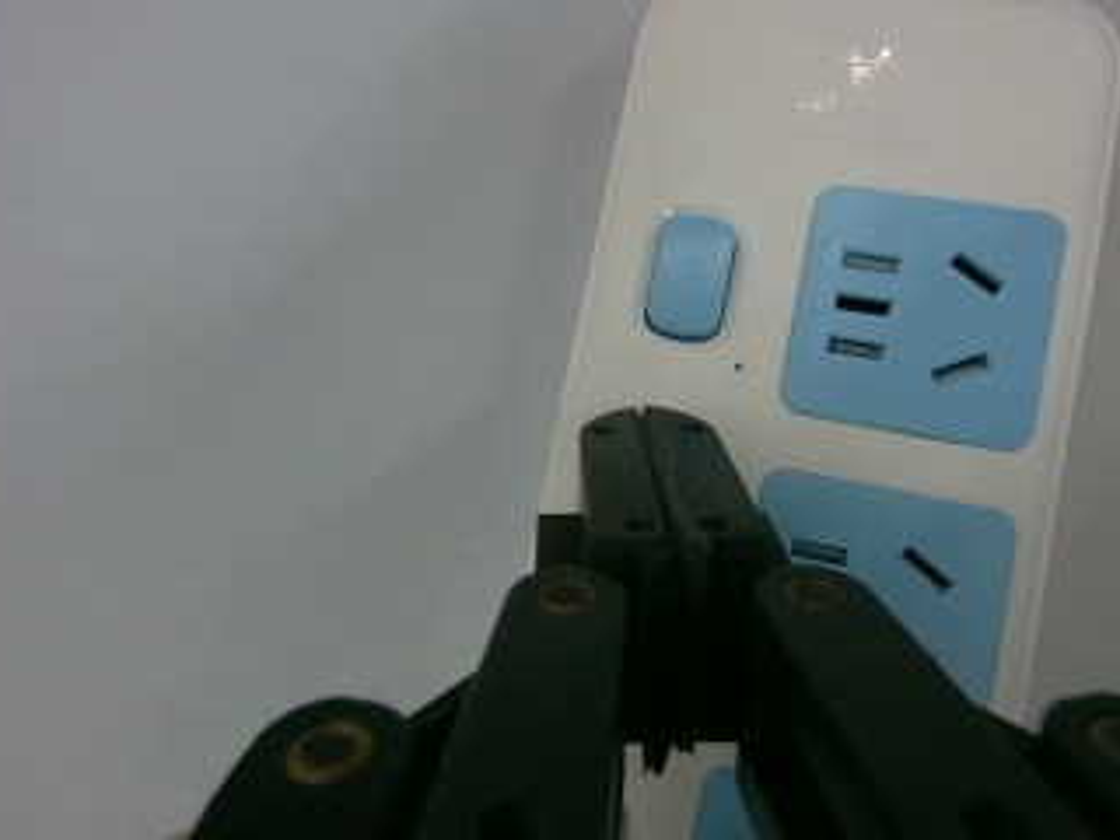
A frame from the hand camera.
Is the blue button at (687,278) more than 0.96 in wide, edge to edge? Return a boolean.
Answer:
False
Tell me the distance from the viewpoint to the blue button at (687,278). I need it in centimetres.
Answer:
About 11.7 cm.
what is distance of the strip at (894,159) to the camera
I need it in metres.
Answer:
About 0.114 m.
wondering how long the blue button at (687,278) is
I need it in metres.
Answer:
About 0.019 m.
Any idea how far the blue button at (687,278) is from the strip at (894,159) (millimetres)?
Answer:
About 35 mm.
